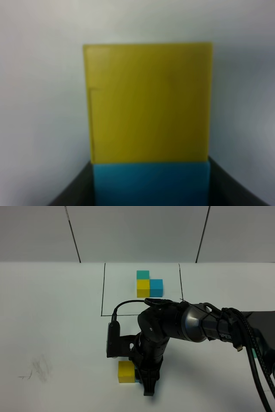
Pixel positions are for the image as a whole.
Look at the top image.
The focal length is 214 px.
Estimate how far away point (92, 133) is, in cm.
7.9
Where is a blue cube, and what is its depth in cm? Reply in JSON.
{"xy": [150, 184], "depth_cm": 8.1}
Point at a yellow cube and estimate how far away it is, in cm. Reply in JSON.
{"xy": [148, 103], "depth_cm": 7.6}
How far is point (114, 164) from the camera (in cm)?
8.0
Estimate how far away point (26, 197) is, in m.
0.122
